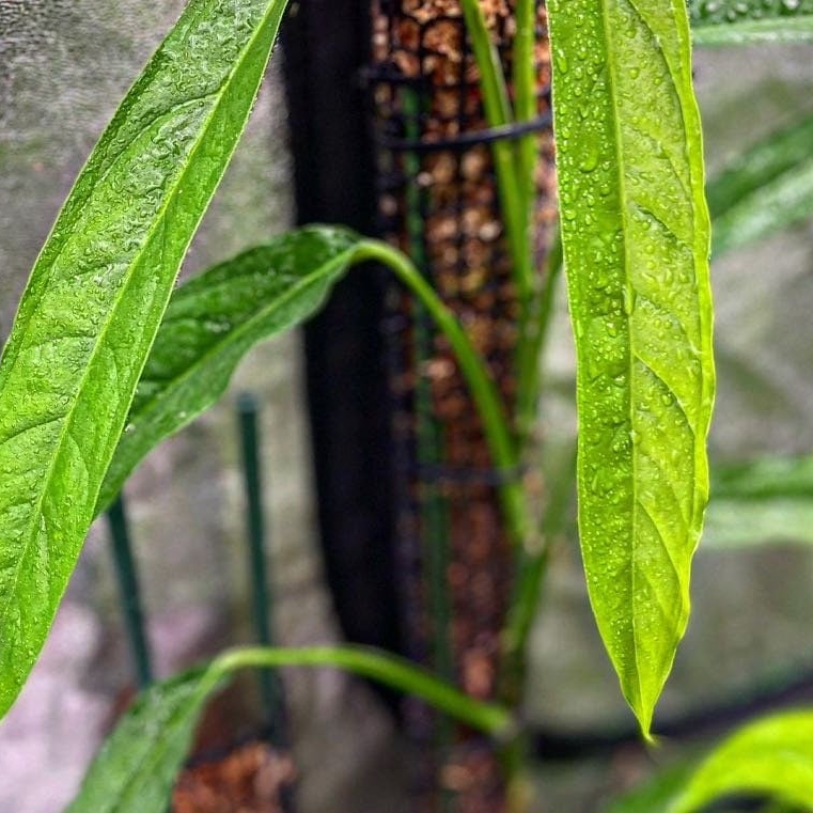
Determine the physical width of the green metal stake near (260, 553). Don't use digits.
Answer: eight millimetres
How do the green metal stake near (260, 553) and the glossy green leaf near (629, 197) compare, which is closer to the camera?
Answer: the glossy green leaf
